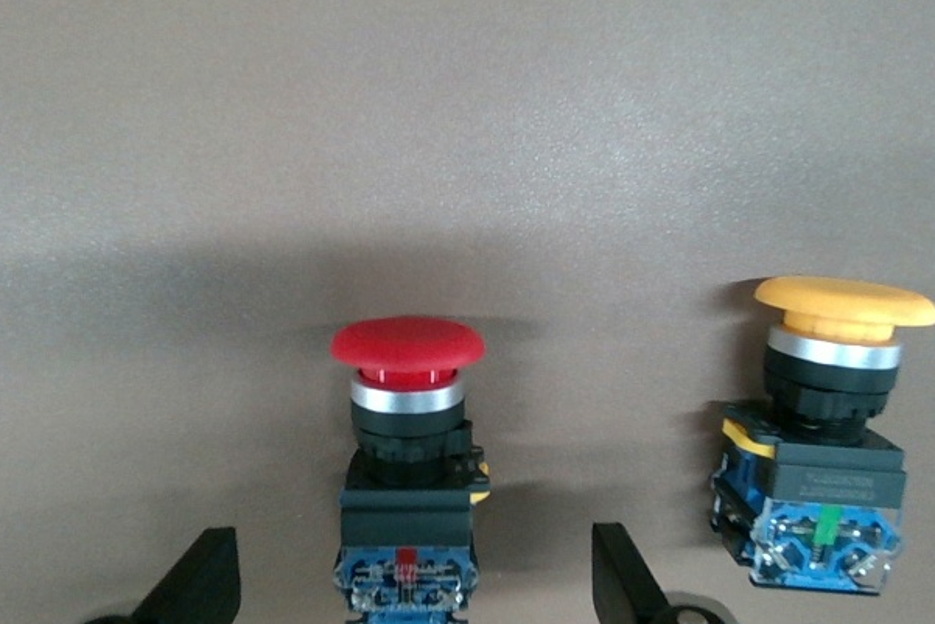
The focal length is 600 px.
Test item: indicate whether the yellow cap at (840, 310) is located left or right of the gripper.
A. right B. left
A
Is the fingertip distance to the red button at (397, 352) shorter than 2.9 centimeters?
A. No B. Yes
A
